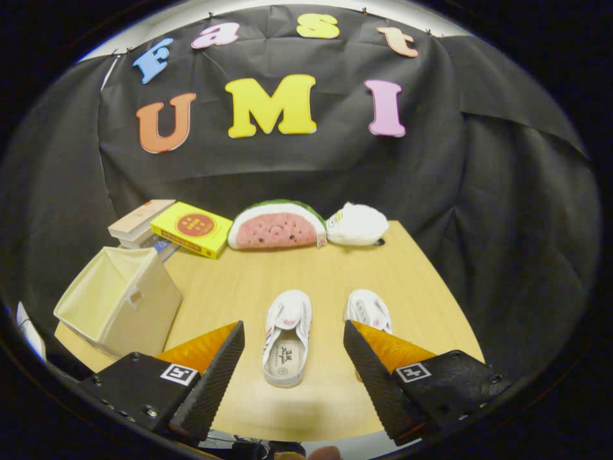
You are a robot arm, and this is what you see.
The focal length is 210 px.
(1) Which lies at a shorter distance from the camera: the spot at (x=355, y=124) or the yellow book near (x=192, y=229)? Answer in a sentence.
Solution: That's the yellow book near (x=192, y=229).
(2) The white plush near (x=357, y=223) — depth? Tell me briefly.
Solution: Somewhere near 23.4 inches.
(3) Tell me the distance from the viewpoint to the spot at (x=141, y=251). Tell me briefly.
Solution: Approximately 12.9 inches.
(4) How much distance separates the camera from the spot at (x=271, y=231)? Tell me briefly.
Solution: Estimated at 23.1 inches.
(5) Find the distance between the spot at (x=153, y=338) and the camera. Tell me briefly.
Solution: Approximately 10.4 inches.
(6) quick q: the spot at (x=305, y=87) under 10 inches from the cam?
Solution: no
